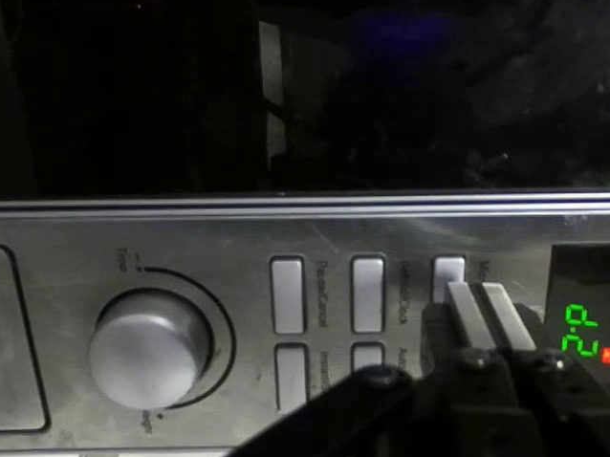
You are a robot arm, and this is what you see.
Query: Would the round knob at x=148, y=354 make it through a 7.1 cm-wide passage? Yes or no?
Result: yes
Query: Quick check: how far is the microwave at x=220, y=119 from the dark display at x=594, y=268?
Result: 10.7 cm
